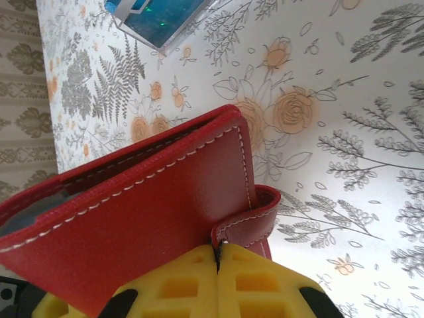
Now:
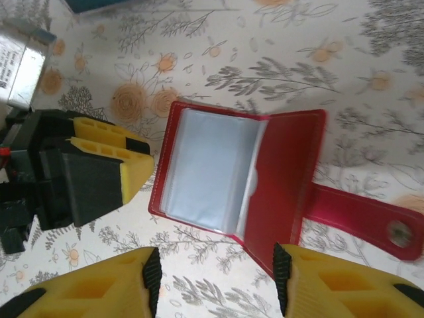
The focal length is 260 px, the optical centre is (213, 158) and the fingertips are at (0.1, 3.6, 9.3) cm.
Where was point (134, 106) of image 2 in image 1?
[251, 130]
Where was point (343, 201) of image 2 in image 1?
out of view
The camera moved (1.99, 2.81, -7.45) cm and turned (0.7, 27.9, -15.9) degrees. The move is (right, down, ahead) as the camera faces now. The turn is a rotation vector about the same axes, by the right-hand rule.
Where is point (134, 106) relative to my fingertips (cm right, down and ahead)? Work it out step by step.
In image 1: (251, 130)
Lens distortion: small
Without the rotation = (251, 130) rotated by (-0.7, -27.9, 15.9) degrees = (129, 126)
Disparity in y = 126 - 106 = 20 px
Pixels from centre = 126 - 158 = -32 px
Depth = (focal length * move down - pixels from centre * move ahead) / disparity = (260 * 2.81 - (-32) * (-7.45)) / 20 = (730.6 - 238.4) / 20 = 492.2 / 20 = 24.6 cm
Right of the camera = (x - centre x) * depth / focal length = (134 - 213) * 24.6 / 260 = -7.5 cm
Down from the camera = (y - centre y) * depth / focal length = (106 - 158) * 24.6 / 260 = -4.9 cm
Offset = (right, down, depth) - fingertips = (-7.5, -4.9, 24.6) - (0.1, 3.6, 9.3) = (-7.6, -8.5, 15.3) cm
Between the fingers? no
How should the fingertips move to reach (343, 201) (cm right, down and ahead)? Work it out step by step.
In image 1: out of view, so can't triangulate
Depth ≈ 13.4 cm
Right of the camera = (x - centre x) * depth / focal length = (343 - 213) * 13.4 / 260 = 6.7 cm
Down from the camera = (y - centre y) * depth / focal length = (201 - 158) * 13.4 / 260 = 2.2 cm
Offset = (right, down, depth) - fingertips = (6.7, 2.2, 13.4) - (0.1, 3.6, 9.3) = (6.6, -1.4, 4.1) cm
Between the fingers? no
